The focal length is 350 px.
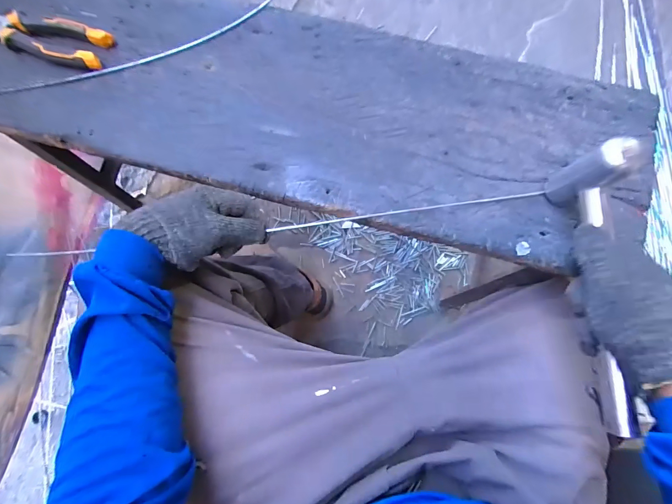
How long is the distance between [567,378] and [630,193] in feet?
0.751

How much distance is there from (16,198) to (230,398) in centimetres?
60.2

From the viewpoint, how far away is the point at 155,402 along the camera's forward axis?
0.269 meters

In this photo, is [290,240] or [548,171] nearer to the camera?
[548,171]

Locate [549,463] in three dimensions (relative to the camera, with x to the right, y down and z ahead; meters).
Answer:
(0.223, 0.222, 0.385)

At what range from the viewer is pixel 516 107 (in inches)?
16.96

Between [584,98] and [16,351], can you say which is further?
[16,351]

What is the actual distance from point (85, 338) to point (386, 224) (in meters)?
0.315

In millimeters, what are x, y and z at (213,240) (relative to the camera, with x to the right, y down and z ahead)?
(-119, -11, 327)

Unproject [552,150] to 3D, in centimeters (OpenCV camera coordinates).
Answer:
(26.3, -12.5, 43.0)

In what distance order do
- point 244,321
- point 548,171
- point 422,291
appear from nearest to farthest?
point 244,321
point 548,171
point 422,291

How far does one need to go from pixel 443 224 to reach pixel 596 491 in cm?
33.6

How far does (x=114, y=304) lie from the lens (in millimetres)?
271

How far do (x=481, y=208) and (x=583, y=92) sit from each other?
20.1 cm

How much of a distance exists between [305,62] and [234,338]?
0.344m

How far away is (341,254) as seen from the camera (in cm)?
80.9

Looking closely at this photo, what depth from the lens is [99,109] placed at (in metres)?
0.410

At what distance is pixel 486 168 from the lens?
1.377ft

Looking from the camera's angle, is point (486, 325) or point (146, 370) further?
point (486, 325)

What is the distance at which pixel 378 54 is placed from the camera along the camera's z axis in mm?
435

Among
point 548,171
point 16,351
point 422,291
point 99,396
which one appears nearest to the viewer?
point 99,396

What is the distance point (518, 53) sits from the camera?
0.881 m

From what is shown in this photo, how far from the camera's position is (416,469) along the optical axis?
34.9cm
